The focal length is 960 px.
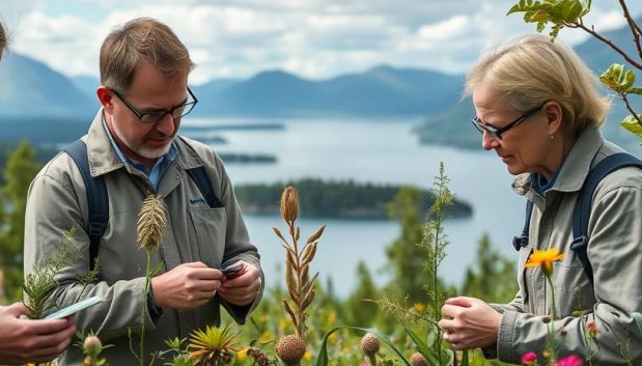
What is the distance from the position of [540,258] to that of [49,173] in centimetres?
188

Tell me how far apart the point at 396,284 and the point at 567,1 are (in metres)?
37.9

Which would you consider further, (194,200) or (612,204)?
(194,200)

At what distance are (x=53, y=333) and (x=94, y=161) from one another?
3.64 feet

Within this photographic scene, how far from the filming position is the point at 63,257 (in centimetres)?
307

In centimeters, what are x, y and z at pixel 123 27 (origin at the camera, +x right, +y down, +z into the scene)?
(-74, -58, 355)

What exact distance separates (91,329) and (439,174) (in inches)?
50.3

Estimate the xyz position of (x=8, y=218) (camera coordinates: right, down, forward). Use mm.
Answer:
(-12020, 1365, 36209)

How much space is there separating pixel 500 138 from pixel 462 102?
0.26 m

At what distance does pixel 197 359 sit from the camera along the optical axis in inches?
115

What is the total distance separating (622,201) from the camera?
2.99m

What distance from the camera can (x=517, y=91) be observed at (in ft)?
10.7

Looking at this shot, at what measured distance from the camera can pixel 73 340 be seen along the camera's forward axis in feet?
11.3

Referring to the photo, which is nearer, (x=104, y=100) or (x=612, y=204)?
(x=612, y=204)

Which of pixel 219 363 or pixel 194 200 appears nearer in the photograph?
pixel 219 363

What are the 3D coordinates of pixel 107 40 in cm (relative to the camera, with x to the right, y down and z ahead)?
(-80, -53, 354)

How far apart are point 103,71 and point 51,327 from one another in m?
1.36

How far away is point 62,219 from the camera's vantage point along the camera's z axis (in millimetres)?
3330

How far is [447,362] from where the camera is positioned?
10.8 feet

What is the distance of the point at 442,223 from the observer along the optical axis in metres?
3.25

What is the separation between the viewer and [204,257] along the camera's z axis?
3668 mm
